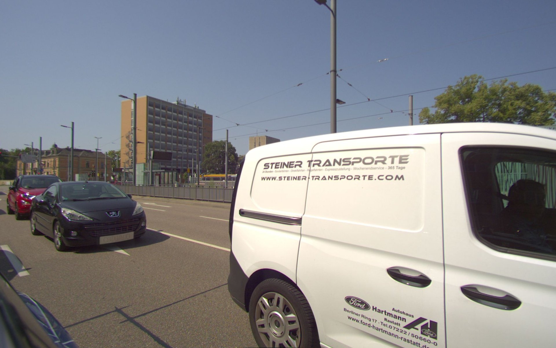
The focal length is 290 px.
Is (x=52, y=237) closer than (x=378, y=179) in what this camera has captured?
No

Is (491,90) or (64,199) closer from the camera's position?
(491,90)

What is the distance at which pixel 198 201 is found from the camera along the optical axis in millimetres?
18054

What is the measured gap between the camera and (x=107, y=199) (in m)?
6.53

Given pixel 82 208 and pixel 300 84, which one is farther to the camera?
pixel 82 208

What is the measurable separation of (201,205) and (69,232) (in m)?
11.4

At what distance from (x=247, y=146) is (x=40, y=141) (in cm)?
6491

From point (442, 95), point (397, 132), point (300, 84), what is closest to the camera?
point (442, 95)

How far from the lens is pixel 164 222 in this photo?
9814 mm

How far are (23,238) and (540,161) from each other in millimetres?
9657

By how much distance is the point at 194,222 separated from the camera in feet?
33.1

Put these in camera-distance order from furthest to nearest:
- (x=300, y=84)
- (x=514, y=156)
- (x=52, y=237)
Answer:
(x=52, y=237) → (x=300, y=84) → (x=514, y=156)

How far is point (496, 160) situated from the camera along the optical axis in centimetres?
145

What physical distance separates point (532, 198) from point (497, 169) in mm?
215

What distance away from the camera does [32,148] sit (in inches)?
2325

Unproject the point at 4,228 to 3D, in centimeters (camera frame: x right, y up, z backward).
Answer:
(-804, -162, -863)

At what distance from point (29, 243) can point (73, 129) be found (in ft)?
129

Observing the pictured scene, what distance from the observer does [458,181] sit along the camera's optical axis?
1.49 m

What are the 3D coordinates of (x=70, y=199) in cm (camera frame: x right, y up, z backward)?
(-512, -65, -729)

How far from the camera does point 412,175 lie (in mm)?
1638

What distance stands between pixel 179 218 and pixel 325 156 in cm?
1015

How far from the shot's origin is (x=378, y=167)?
1.85 metres

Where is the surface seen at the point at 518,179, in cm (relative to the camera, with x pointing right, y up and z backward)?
(124, -3, -146)
